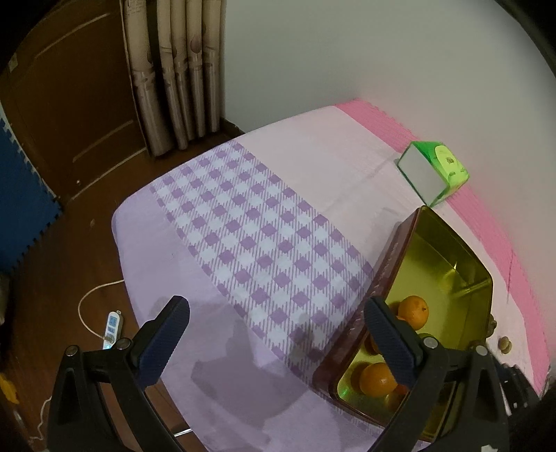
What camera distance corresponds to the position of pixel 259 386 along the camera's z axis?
0.155m

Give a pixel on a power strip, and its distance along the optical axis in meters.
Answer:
(112, 325), 0.555 meters

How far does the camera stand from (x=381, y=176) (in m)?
0.298

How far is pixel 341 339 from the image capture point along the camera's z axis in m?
0.174

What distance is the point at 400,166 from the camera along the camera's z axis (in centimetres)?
31.1

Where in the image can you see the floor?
(70, 264)

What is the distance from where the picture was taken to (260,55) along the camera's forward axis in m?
0.568

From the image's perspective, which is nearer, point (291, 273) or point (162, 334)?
point (162, 334)

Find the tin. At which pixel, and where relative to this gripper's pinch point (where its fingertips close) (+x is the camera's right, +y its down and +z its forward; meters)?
(448,250), offset (0.240, -0.015, 0.097)

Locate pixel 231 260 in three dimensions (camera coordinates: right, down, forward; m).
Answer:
(-0.045, 0.024, 0.207)

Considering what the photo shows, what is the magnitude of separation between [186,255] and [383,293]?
7.45 inches

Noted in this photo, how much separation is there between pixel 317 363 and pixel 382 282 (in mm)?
97

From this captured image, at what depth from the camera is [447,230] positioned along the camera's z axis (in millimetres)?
213

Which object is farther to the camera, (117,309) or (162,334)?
(117,309)

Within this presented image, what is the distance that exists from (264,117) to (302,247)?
752 millimetres

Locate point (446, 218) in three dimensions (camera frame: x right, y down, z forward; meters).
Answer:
(0.296, -0.031, 0.286)

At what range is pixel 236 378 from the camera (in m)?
0.156

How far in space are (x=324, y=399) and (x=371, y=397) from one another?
53 millimetres

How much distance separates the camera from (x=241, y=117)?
89.1 cm

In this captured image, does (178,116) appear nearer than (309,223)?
No
